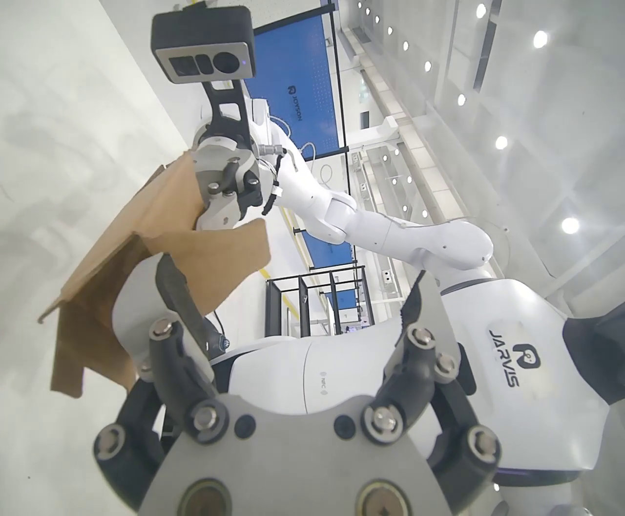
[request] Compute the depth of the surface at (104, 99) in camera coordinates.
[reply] 31.7cm
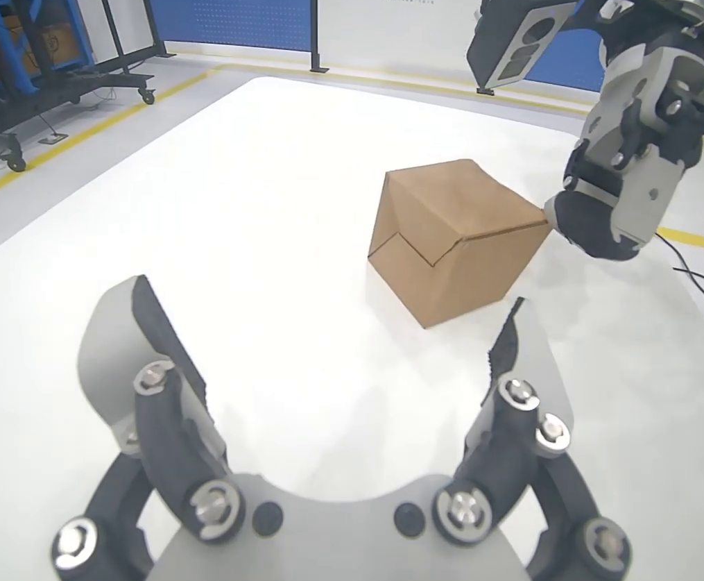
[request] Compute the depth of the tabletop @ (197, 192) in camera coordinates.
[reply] 32.8cm
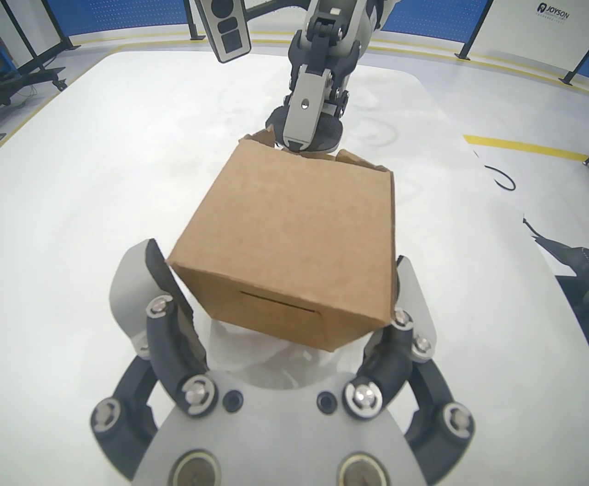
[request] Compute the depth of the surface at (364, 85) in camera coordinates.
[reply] 35.5cm
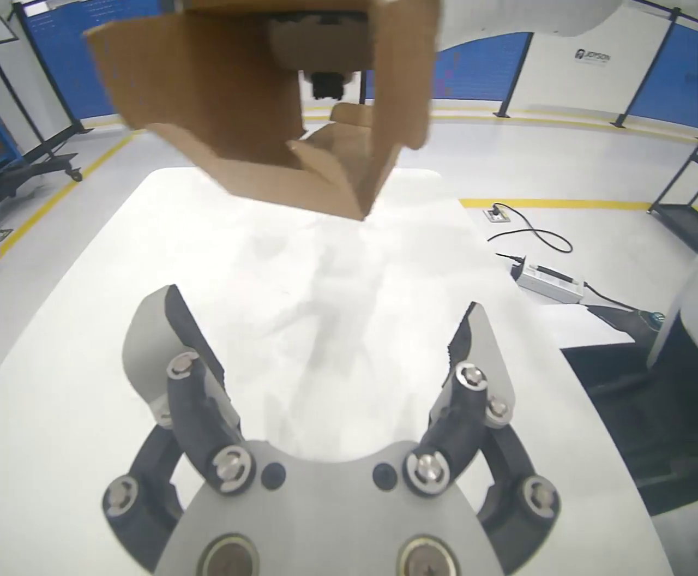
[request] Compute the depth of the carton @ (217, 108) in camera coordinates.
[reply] 12.3cm
